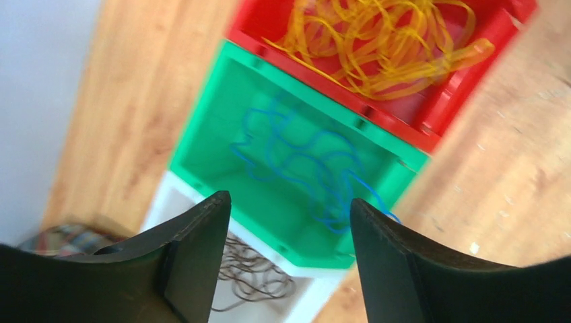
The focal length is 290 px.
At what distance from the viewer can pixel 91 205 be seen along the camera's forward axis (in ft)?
1.333

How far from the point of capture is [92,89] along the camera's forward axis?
0.377 m

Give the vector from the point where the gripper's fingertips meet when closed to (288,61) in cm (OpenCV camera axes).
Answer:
(-0.1, -9.2, 5.8)

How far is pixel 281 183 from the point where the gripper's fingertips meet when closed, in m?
0.153

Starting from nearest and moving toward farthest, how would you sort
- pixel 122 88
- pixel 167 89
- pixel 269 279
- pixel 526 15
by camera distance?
pixel 526 15 < pixel 269 279 < pixel 167 89 < pixel 122 88

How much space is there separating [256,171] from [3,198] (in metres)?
0.353

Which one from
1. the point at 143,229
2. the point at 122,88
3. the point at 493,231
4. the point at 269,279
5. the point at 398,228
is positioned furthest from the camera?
the point at 122,88

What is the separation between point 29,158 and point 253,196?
335mm

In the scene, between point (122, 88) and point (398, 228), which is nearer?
point (398, 228)

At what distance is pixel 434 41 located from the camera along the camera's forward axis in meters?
0.233

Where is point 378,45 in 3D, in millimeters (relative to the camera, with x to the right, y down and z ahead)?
(73, -99, 241)

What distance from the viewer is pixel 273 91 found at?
0.293 m

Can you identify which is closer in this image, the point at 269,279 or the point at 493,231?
the point at 493,231

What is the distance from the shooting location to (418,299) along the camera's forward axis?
69 millimetres

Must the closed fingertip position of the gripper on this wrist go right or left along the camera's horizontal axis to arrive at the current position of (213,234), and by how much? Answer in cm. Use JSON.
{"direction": "left", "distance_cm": 3.1}

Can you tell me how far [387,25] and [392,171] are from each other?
0.387ft

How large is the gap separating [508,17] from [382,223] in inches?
7.20

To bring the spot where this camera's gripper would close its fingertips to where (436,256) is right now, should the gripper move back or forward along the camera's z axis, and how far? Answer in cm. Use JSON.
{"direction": "back", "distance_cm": 7.4}

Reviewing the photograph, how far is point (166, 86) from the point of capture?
33.9cm

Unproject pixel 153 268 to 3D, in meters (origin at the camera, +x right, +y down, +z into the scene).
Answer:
(-0.032, 0.025, 0.068)

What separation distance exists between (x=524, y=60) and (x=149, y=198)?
0.410 metres

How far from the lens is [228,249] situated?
326 millimetres

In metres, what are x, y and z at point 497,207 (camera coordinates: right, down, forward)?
(0.175, 0.036, 0.243)

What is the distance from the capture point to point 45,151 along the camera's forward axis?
394mm

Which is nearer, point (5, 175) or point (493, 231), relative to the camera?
point (493, 231)

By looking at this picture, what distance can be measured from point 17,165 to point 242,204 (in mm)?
340

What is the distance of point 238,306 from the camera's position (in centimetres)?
32.4
